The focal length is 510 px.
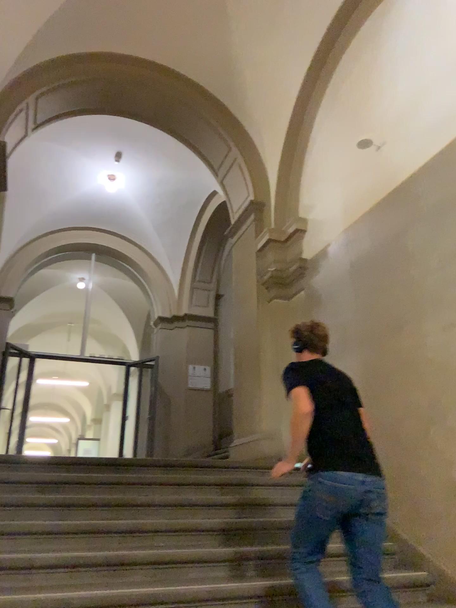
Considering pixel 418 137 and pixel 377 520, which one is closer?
pixel 377 520

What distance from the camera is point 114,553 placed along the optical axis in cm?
292

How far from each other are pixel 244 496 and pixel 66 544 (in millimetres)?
1460

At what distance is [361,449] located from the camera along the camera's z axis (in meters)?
2.37

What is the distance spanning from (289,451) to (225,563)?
1.23 metres

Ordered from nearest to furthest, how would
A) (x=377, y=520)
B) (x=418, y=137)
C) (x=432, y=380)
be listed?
(x=377, y=520), (x=432, y=380), (x=418, y=137)

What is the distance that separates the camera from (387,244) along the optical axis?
4.10 metres

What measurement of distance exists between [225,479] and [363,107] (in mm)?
3566

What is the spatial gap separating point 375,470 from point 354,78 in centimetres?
396

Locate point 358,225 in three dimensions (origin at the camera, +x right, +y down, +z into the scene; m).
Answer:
(1.17, -0.69, 4.57)

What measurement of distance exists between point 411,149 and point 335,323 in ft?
5.38

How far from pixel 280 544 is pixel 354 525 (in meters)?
1.18

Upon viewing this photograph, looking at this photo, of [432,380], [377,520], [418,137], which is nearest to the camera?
[377,520]

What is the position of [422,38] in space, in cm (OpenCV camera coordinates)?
(154, -211, 403)

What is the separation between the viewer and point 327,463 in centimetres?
232

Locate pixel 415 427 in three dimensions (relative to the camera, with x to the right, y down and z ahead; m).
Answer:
(1.29, 0.87, 3.50)

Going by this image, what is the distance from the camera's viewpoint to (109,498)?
3592mm

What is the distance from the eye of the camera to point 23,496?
138 inches

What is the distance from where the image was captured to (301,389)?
238 cm

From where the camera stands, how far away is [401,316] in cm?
379

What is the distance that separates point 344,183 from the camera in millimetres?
4848

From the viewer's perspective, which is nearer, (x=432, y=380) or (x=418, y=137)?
(x=432, y=380)
